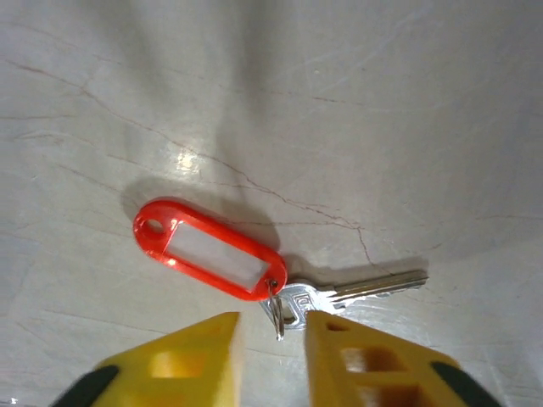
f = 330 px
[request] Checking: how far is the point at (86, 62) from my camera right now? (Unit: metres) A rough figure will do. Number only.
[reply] 0.07
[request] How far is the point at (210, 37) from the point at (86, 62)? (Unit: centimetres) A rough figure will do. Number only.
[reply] 3
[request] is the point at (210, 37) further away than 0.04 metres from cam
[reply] Yes
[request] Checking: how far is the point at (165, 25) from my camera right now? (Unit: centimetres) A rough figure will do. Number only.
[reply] 7
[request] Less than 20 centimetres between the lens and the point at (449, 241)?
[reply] Yes
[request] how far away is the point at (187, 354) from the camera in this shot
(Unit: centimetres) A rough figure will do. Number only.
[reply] 7
